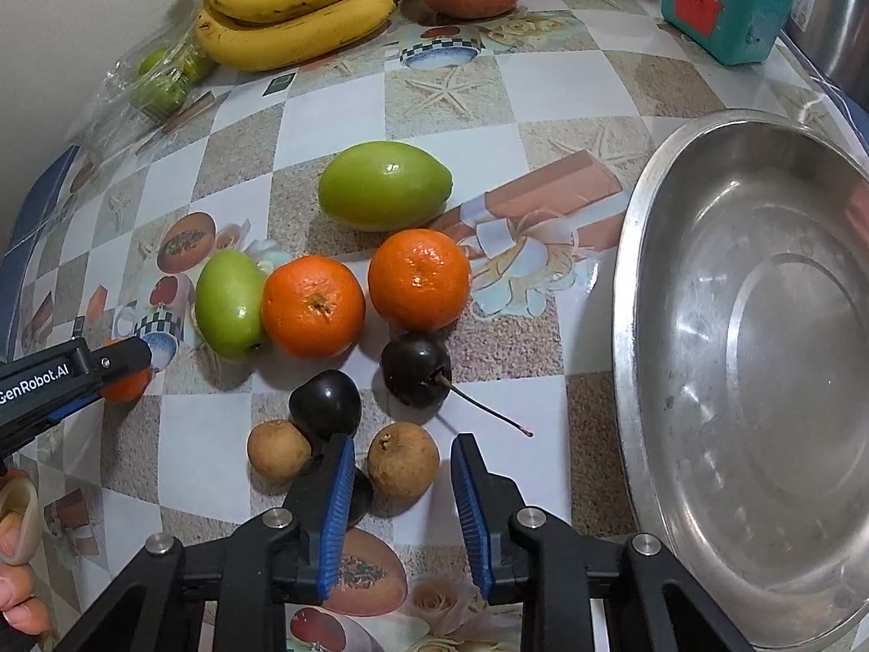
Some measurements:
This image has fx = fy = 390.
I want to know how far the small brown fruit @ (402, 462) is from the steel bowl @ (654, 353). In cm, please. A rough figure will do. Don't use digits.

Nine centimetres.

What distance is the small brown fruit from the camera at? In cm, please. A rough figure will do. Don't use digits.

Twelve centimetres.

